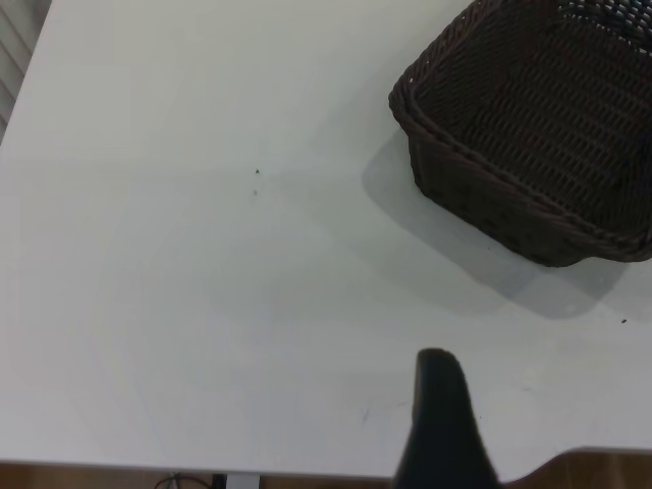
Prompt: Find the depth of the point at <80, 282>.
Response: Roughly 479mm.

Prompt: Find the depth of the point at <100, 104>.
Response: Roughly 578mm.

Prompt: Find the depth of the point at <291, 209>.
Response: Roughly 520mm.

